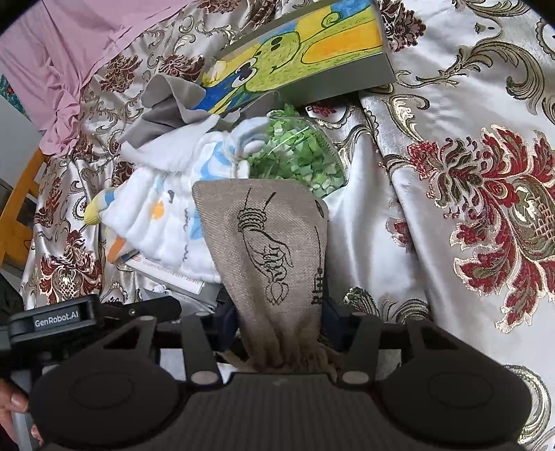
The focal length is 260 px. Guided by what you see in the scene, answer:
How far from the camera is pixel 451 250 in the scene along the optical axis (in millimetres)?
148

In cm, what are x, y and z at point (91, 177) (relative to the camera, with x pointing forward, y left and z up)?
(43.4, 41.2, 13.8)

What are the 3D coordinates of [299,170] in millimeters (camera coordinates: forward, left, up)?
(203, -15, 57)

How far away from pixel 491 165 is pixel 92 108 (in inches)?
35.37

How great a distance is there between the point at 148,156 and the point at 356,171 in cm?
17.3

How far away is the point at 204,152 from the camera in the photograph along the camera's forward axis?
17.0 cm

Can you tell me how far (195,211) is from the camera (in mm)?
170

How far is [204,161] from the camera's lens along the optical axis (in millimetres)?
168

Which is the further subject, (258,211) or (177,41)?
(177,41)

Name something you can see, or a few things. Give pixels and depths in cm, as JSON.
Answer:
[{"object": "cartoon drawing", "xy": [305, 48], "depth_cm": 29.9}, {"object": "grey cloth", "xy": [166, 107], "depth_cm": 18.9}, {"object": "beige drawstring pouch", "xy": [267, 236], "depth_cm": 13.5}]

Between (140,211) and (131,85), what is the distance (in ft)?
1.97

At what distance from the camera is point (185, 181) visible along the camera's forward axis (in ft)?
0.57

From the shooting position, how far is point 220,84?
0.42 meters

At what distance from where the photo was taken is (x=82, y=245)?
1.088 ft

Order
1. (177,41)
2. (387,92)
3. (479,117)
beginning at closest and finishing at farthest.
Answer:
(479,117) → (387,92) → (177,41)

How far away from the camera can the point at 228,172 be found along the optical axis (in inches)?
6.45

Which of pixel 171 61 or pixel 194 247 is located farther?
pixel 171 61

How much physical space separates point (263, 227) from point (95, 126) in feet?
2.21
